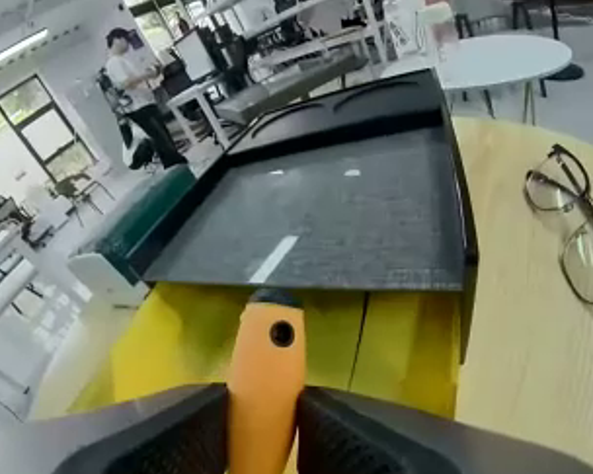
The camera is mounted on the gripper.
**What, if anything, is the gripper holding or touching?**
The gripper is holding an orange object with a dark tip and a dark round spot on it.

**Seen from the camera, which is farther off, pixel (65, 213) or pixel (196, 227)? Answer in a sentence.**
Pixel (65, 213) is the farther one.

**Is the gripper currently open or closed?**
Closed around an object.

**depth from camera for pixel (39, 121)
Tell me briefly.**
Roughly 13.4 feet.

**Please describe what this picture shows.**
The picture shows a tilted wrist-level view of a bright indoor workspace, with a dark-topped yellow container and a pair of glasses on a light wooden table, and a person standing in the background.

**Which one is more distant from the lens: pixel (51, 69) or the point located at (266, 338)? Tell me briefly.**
Farther: pixel (51, 69)

